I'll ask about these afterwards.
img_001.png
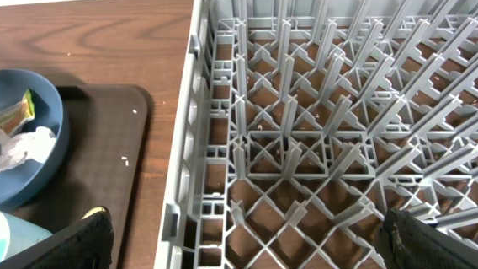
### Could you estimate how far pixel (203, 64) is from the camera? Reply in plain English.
The estimated depth of pixel (203, 64) from the camera is 33.8 centimeters.

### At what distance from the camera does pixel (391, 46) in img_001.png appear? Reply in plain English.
The depth at pixel (391, 46) in img_001.png is 40.2 centimeters.

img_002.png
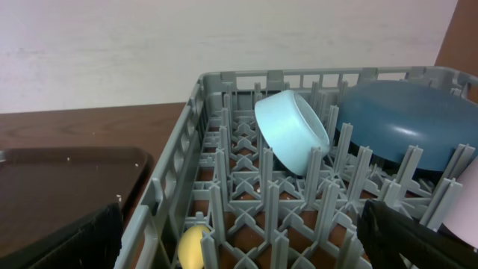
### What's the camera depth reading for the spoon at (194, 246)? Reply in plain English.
In this image, the depth of the spoon at (194, 246) is roughly 23.3 centimeters.

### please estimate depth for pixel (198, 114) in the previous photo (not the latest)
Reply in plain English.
Relative to the camera, pixel (198, 114) in the previous photo (not the latest) sits at a depth of 30.6 centimeters.

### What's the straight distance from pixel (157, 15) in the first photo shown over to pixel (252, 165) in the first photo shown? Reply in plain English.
The distance from pixel (157, 15) in the first photo shown to pixel (252, 165) in the first photo shown is 32.1 centimeters.

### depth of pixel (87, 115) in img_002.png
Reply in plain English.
Judging by eye, pixel (87, 115) in img_002.png is 56.1 centimeters from the camera.

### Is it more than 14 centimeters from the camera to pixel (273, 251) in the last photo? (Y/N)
Y

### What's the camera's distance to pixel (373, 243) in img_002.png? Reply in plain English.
Along the camera's viewing axis, pixel (373, 243) in img_002.png is 8.1 centimeters out.

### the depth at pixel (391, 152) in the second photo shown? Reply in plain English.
Along the camera's viewing axis, pixel (391, 152) in the second photo shown is 29.1 centimeters out.

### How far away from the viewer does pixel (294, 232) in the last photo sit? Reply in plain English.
The camera sees pixel (294, 232) in the last photo at a depth of 27.2 centimeters.

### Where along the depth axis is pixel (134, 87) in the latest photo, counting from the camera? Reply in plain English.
From the lens, pixel (134, 87) in the latest photo is about 57.8 centimeters away.

